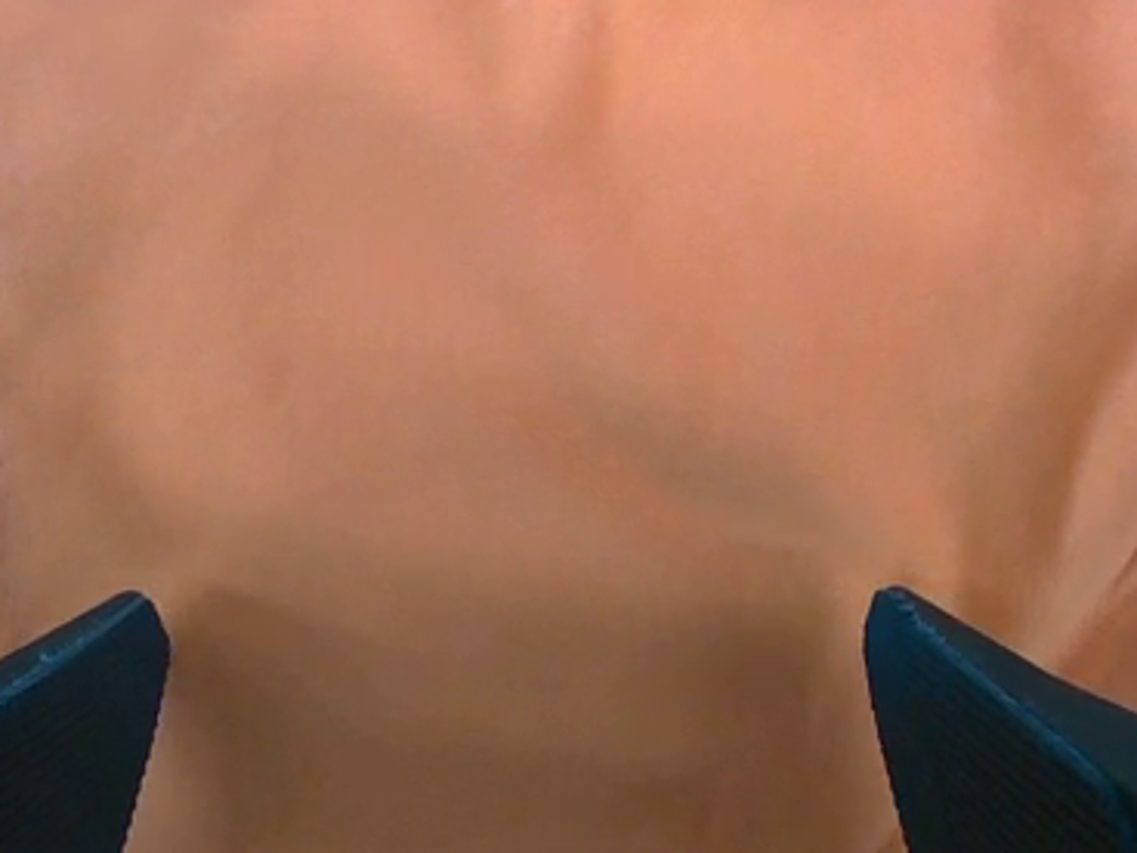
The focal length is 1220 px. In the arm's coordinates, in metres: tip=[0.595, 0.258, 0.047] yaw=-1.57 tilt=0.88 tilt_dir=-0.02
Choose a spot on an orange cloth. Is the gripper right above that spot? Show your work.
Orange cloth: pixel (495, 279)
Spot straight below the gripper: (508, 604)
Offset right in the picture: about -0.001 m
Offset up in the picture: about 0.043 m
Picture right, in the arm's axes = (cos(yaw), sin(yaw)) = (cos(-1.57), sin(-1.57)) = (0.001, -1.000)
Picture up, in the arm's axes = (-sin(yaw), cos(yaw)) = (1.000, 0.001)
Move = offset right * picture right + offset up * picture up = -0.001 * (0.001, -1.000) + 0.043 * (1.000, 0.001) = (0.043, 0.001) m
Goal = tip + move = (0.595, 0.258) + (0.043, 0.001) = (0.638, 0.259) m
Length of the move = sqrt(0.043^2 + 0.001^2) = 0.043 m
Lined up (within 0.02 m)? 0.043 >= 0.02, so no
